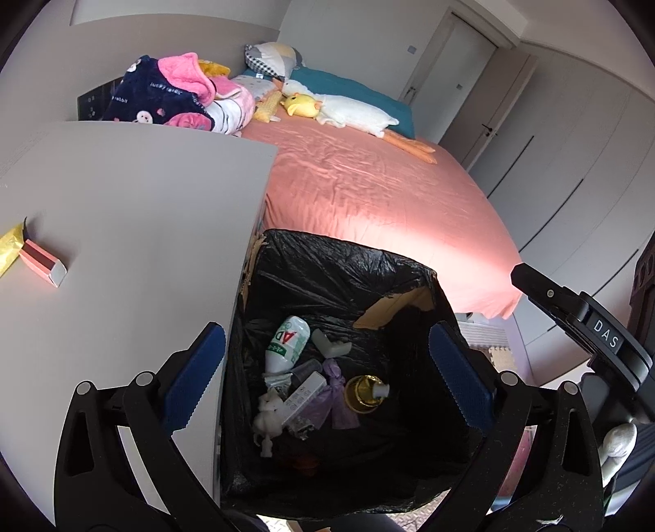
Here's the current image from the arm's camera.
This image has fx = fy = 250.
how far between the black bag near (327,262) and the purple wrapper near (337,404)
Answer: 26.5 cm.
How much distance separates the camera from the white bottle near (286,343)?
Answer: 43.8 cm.
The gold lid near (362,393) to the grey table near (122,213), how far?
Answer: 47.6 cm.
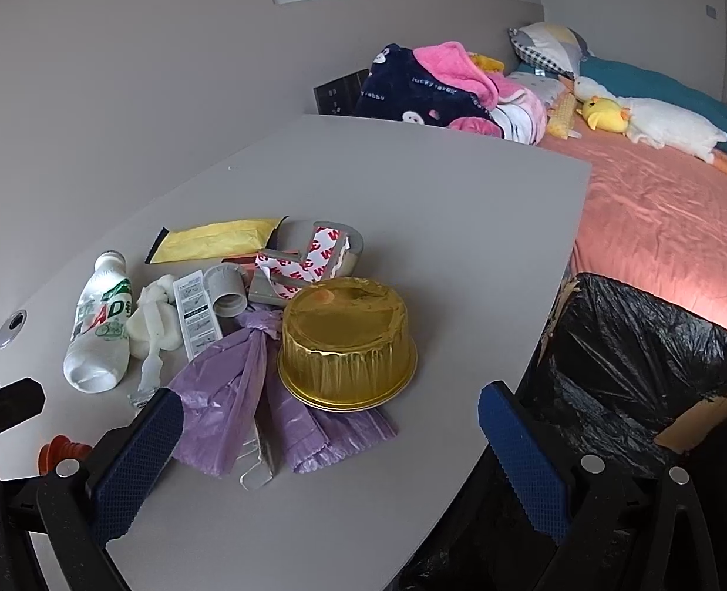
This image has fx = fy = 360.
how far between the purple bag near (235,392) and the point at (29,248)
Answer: 39.0 cm.
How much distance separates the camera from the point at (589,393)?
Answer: 42.4 cm.
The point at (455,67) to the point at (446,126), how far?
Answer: 13.7 cm.
